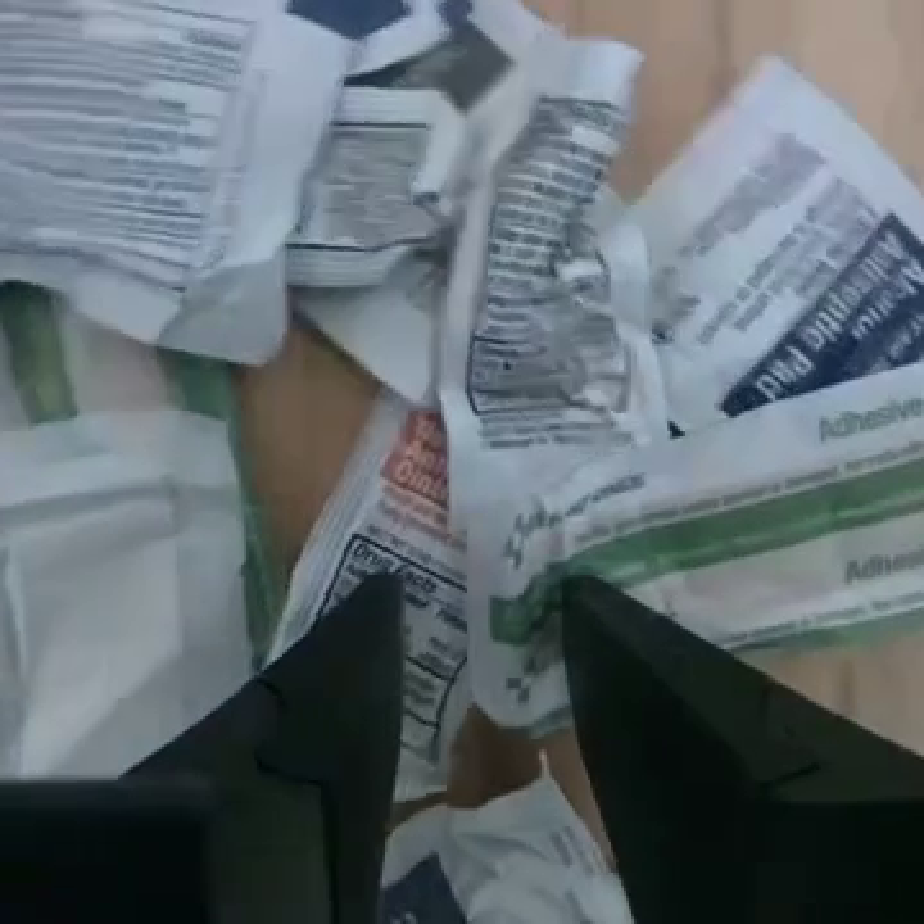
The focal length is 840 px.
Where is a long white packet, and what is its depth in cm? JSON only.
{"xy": [886, 504], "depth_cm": 10.6}
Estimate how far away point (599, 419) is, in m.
0.104
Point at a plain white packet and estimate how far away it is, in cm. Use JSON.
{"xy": [111, 145], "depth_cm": 10.2}
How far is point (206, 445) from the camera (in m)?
0.100
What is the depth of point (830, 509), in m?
0.105
